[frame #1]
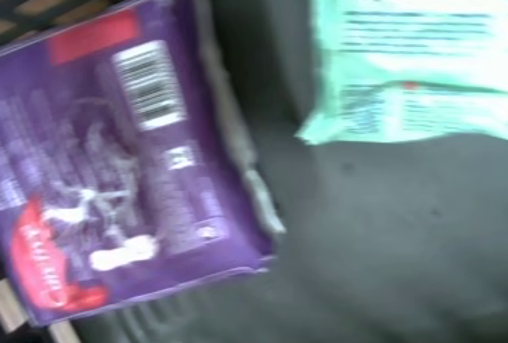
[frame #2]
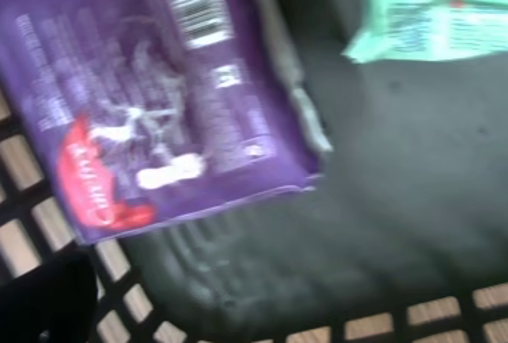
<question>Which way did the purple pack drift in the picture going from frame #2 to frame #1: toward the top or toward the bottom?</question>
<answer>toward the bottom</answer>
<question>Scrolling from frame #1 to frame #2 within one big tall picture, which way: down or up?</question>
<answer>down</answer>
